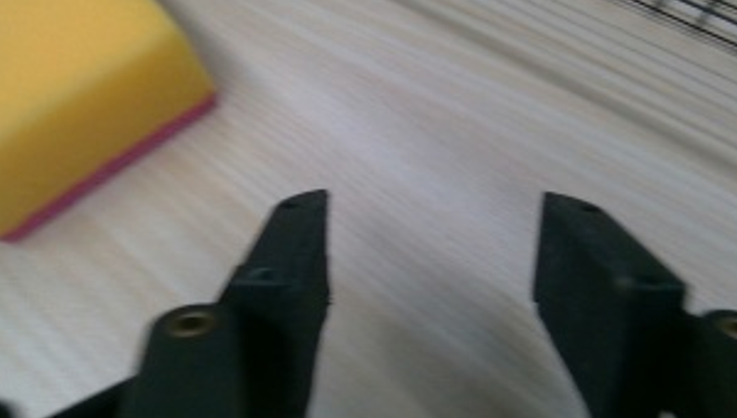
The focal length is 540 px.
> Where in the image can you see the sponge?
(x=18, y=45)
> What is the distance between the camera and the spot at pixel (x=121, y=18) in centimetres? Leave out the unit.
14
